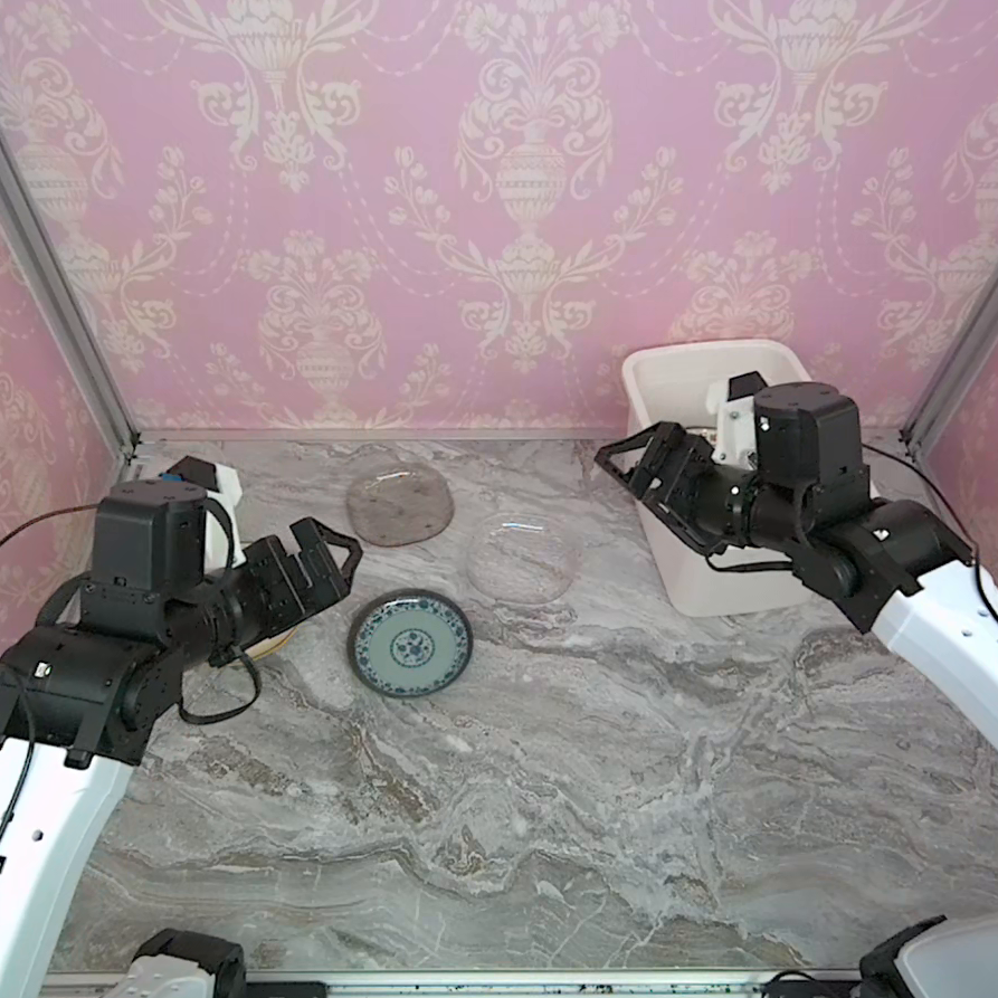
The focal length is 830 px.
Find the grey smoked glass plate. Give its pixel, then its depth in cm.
(396, 503), 115.8 cm
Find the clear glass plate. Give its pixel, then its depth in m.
(519, 564), 1.092 m
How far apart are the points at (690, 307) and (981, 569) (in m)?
0.663
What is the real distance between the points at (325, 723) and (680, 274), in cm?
70.6
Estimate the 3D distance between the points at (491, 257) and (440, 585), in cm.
42.1
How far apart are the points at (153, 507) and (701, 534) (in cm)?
42.9
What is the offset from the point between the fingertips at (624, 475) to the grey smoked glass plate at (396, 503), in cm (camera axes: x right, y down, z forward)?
-24.9, 2.1, 39.4
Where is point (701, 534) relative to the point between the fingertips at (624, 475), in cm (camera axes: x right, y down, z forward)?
5.1, 5.3, -7.3
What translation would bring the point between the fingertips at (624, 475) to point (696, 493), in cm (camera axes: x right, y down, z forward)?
4.1, 1.9, -9.8
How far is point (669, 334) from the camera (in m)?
1.137
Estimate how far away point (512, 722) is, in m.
0.949
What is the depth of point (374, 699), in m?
0.965
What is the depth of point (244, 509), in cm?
115.6
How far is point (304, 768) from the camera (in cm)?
91.6
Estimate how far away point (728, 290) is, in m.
1.080
